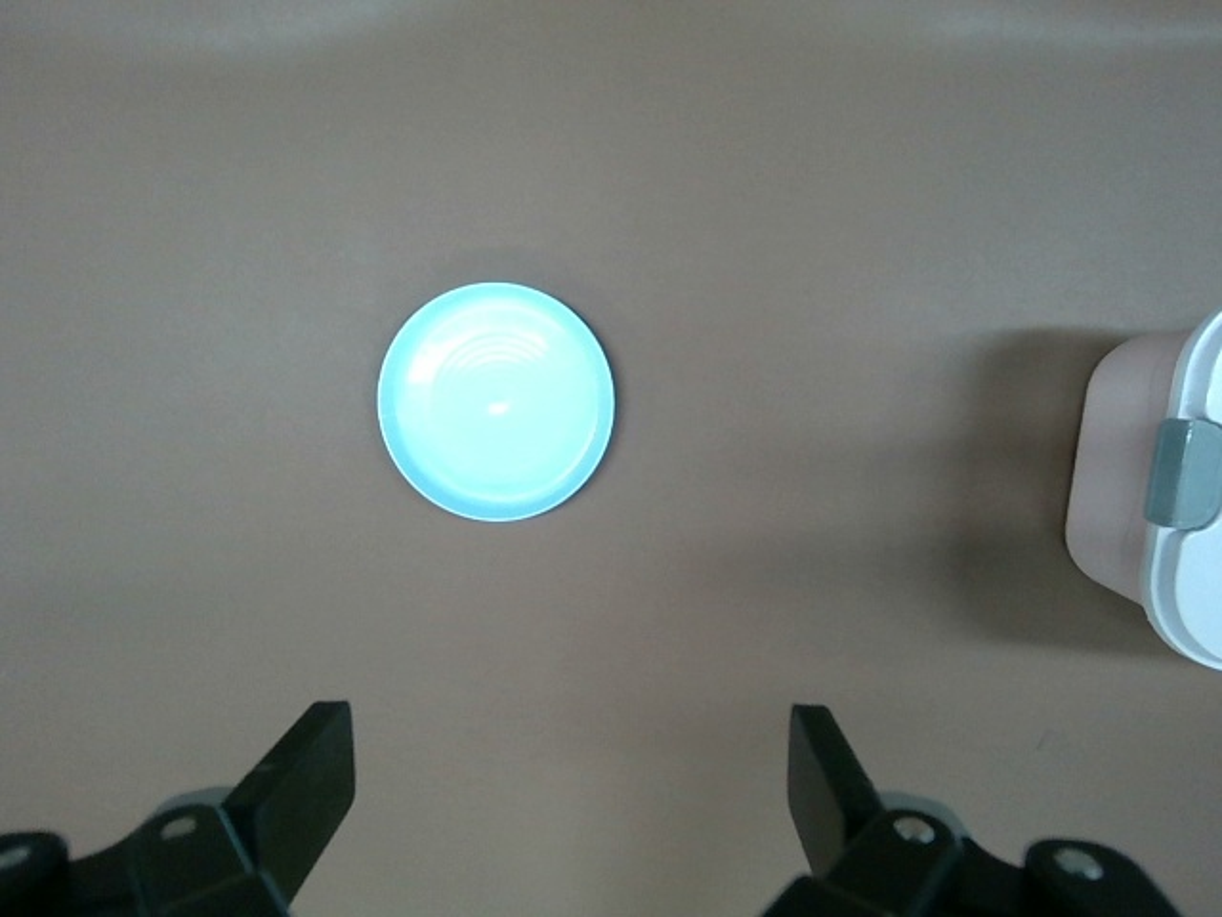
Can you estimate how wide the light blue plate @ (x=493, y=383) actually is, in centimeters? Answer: 18.6
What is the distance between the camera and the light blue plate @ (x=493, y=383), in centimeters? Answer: 58.7
